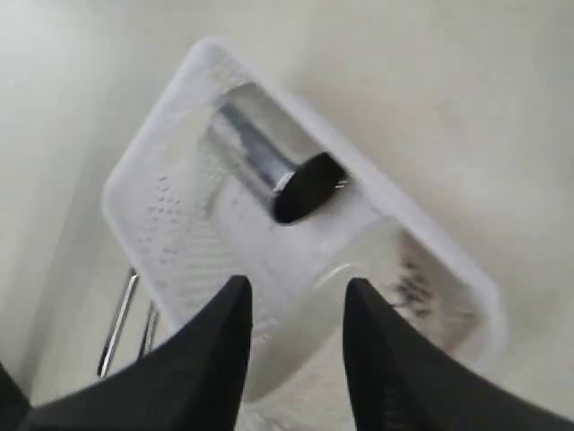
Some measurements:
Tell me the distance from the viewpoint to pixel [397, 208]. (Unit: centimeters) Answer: Looking through the camera, pixel [397, 208] is about 27.5 centimeters away.
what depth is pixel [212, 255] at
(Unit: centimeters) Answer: From the lens, pixel [212, 255] is about 33.8 centimeters away.
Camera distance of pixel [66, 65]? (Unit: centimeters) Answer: The range from the camera to pixel [66, 65] is 50.9 centimeters.
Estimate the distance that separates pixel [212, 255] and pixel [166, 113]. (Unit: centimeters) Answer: The distance separating pixel [212, 255] and pixel [166, 113] is roughly 11.1 centimeters.
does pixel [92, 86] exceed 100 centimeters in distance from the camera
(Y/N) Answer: N
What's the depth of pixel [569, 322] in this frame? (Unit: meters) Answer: Pixel [569, 322] lies at roughly 0.225 meters from the camera.
